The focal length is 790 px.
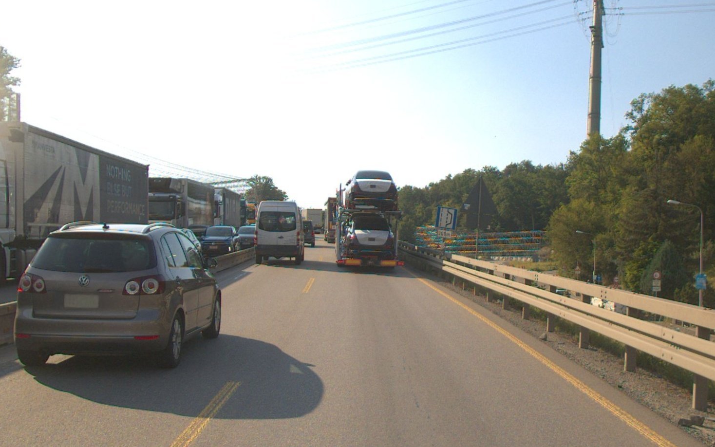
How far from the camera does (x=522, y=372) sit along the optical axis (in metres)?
8.95

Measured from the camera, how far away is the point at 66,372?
858 centimetres

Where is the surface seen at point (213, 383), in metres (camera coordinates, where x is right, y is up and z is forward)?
(-1.48, -1.57, 8.10)

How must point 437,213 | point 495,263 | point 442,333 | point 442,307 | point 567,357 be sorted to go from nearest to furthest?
1. point 567,357
2. point 442,333
3. point 442,307
4. point 495,263
5. point 437,213

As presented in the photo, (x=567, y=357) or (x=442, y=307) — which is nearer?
(x=567, y=357)

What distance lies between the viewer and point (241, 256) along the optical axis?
34.5m

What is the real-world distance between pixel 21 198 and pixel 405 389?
52.0 feet

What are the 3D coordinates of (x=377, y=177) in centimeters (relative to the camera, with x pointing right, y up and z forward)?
(75, 161, 2900)

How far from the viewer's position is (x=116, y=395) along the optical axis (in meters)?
7.41

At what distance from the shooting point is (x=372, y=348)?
34.7 feet

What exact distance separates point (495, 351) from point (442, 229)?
826 inches

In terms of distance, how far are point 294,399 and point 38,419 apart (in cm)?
219

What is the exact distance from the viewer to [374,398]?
7427 mm

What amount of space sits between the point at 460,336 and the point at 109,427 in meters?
6.76

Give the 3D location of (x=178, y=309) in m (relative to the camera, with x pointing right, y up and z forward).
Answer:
(-2.01, -0.93, 8.94)

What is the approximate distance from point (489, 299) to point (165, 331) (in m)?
12.3

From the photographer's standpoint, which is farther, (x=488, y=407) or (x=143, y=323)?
(x=143, y=323)

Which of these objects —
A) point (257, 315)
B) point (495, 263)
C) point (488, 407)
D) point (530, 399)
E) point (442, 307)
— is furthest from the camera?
point (495, 263)

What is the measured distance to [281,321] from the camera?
44.8ft

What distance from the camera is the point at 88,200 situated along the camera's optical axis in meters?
25.9

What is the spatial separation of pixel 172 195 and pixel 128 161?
8576 mm

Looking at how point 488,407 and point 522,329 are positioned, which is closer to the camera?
point 488,407

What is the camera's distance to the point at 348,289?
21.1 metres
